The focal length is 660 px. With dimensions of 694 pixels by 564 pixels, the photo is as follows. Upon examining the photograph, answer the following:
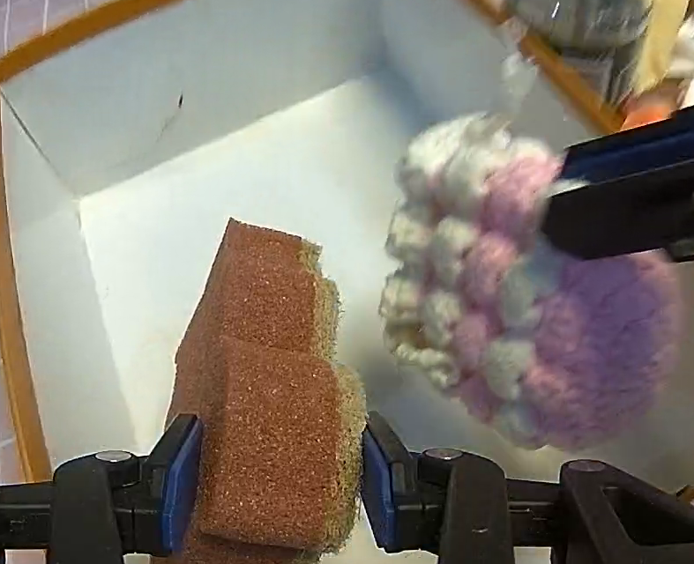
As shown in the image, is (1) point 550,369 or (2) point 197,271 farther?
(2) point 197,271

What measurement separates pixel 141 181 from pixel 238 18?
10.9cm

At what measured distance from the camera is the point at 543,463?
0.24m

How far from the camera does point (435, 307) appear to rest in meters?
0.17

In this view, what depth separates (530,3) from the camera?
204 millimetres

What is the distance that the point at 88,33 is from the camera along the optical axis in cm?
27.8

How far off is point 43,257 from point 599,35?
0.24 m

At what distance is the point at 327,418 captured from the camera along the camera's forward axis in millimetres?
134

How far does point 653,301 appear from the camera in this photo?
14.0 cm

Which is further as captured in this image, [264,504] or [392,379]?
[392,379]

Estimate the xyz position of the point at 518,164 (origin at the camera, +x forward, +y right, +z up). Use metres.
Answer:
(0.153, 0.041, 0.028)

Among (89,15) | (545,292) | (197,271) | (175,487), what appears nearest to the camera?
(175,487)

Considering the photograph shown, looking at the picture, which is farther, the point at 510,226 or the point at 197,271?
the point at 197,271

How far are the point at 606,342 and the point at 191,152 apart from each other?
27.2 cm

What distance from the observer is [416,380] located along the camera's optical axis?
0.911 ft

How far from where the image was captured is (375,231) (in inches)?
12.73

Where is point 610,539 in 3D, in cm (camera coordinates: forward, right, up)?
(7.5, 3.4, -3.2)

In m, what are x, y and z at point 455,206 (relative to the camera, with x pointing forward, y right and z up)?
(0.165, 0.027, 0.019)

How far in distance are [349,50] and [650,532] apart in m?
0.31

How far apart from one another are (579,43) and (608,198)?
10.9 cm

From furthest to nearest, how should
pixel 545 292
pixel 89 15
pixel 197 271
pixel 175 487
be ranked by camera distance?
pixel 197 271 → pixel 89 15 → pixel 545 292 → pixel 175 487

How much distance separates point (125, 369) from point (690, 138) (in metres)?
0.26

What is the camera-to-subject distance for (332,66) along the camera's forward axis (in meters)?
0.35
